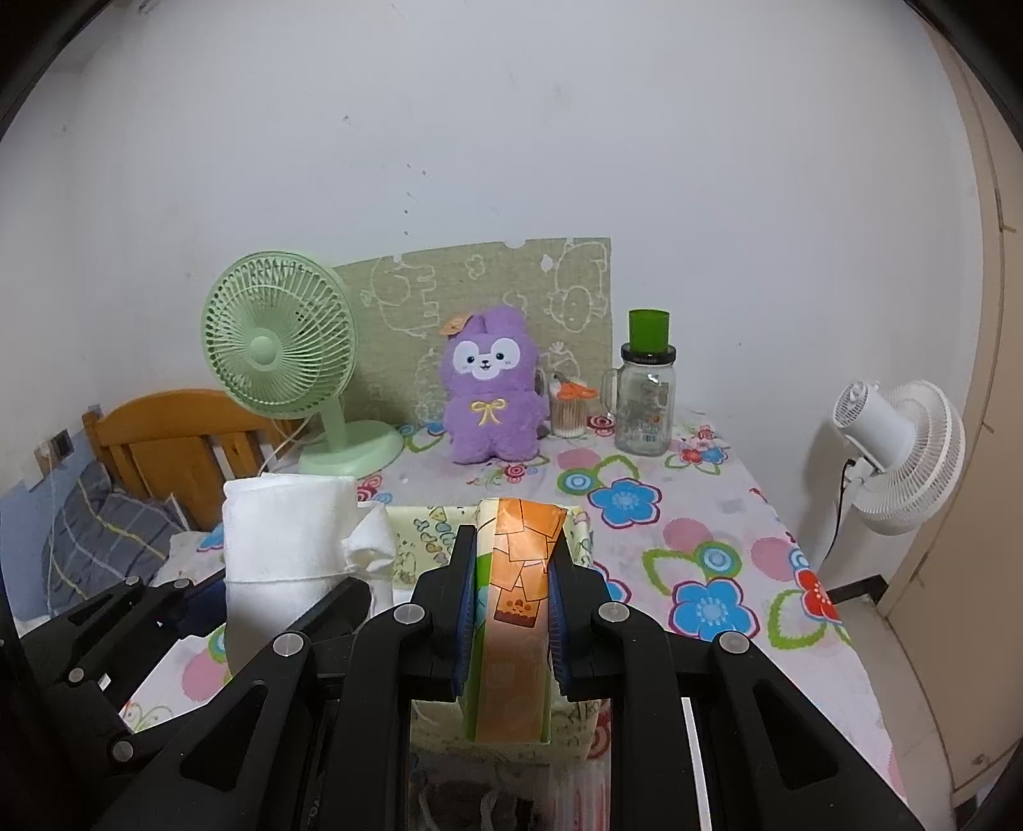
which is smaller irl, the fuzzy purple plush toy or the green lid green lid
For reaching the round green plastic fan, does the bright flower-print cloth near column 703, row 511 go up or down in the picture? up
Left or right: which way does the fuzzy purple plush toy travel to reach the round green plastic fan in this shot? left
The pale yellow cloth box near column 422, row 537 is fixed in place; which horizontal direction should the green lid be shifted to reach it? left
Answer down or up: on screen, which way is the green lid from the bright flower-print cloth near column 703, row 511? up
Horizontally, relative to the bright flower-print cloth near column 703, row 511, is the fuzzy purple plush toy left or right in the picture? left
Is the green lid a place that the pale yellow cloth box near column 422, row 537 reaches by moving closer to the camera or farther from the camera? farther
Depth relative to the camera, the fuzzy purple plush toy vs the pale yellow cloth box near column 422, row 537: closer or farther? farther
